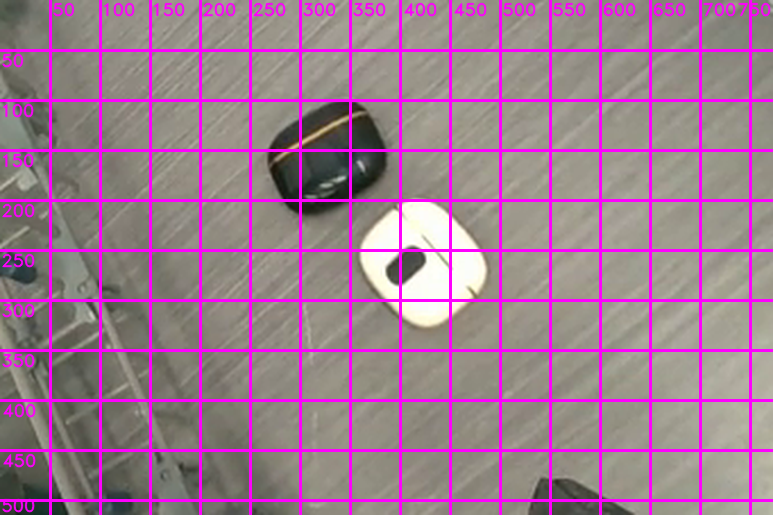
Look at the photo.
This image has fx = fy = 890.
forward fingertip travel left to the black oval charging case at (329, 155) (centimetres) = 25
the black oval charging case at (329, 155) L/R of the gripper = right
